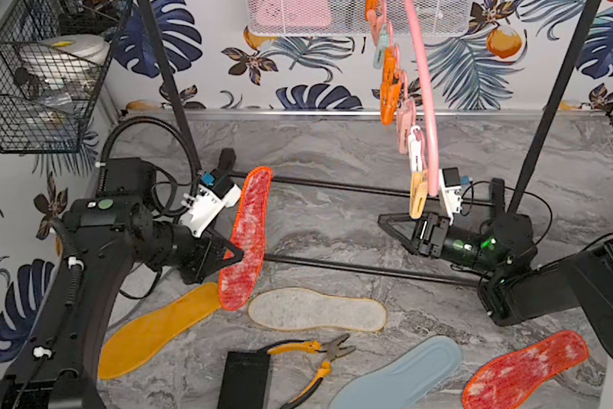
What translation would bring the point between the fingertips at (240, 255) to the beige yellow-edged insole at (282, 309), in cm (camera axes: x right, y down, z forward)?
5.0, 11.4, 12.6
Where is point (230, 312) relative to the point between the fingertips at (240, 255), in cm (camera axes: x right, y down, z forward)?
-4.1, 11.9, 12.7
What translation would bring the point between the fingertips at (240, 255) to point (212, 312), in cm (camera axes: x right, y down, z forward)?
-7.3, 12.0, 12.9
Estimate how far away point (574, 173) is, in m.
1.149
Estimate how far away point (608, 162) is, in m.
1.160
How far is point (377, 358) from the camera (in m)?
0.887
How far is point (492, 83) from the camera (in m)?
1.227
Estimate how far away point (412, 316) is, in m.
0.932
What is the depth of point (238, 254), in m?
0.795
